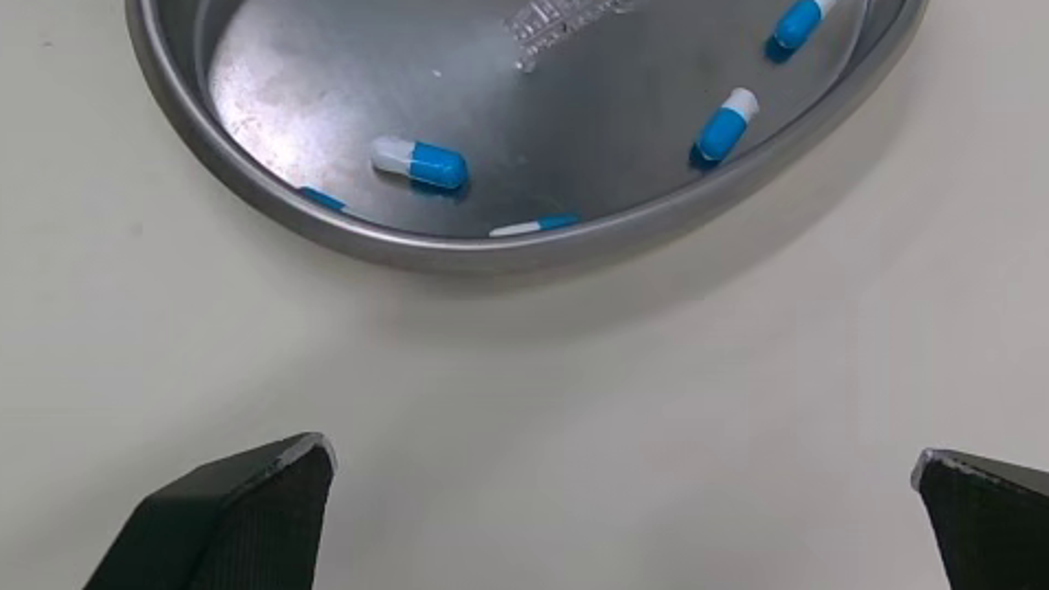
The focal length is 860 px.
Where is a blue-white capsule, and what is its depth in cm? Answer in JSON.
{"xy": [435, 165], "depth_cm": 17.7}
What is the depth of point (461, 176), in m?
0.181
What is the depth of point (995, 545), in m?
0.086
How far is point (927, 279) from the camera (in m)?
0.195
